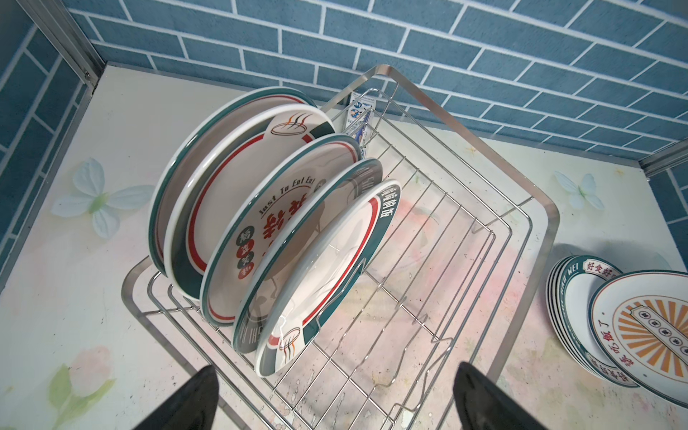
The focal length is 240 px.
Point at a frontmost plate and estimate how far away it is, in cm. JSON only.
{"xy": [335, 258], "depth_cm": 26.3}
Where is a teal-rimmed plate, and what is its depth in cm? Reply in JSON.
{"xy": [259, 100], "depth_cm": 17.0}
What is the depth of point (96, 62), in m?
0.399
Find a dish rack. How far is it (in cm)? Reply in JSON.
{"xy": [433, 308], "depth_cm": 35.8}
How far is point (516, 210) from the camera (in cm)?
44.9
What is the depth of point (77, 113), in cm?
36.2
